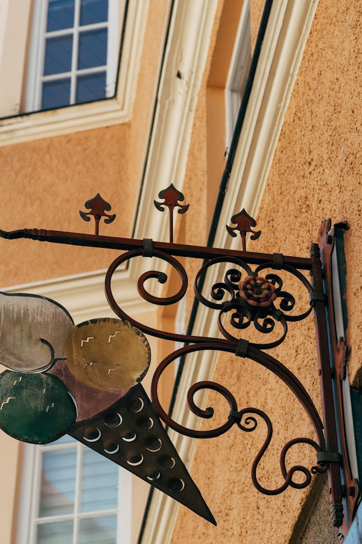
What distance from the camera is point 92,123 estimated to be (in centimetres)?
999

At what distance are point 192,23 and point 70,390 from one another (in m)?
4.00

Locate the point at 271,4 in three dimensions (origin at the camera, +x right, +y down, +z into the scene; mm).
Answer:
(339, -997, 4382)

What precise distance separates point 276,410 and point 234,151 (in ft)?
4.23

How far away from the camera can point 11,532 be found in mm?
8089

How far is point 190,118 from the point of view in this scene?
23.8ft

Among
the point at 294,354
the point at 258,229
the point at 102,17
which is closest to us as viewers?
the point at 294,354

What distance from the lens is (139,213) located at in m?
8.47

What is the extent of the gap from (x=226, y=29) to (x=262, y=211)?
2146 millimetres

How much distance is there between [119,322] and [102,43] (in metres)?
7.87

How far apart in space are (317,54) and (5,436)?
503cm

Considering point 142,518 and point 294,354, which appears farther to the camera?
point 142,518

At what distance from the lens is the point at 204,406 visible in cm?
561

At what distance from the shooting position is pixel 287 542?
382cm

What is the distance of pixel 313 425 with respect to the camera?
3514mm

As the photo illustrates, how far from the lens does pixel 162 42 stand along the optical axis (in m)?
7.68

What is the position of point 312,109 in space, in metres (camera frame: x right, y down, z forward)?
(0.45, -0.55, 4.02)

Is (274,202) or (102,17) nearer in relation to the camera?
(274,202)

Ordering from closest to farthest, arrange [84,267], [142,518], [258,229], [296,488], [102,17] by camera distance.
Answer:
[296,488]
[258,229]
[142,518]
[84,267]
[102,17]

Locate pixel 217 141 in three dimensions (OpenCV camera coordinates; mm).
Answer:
(207, -737, 6659)

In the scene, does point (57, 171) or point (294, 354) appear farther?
point (57, 171)

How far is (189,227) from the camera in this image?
689 centimetres

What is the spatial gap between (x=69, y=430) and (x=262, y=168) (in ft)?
5.50
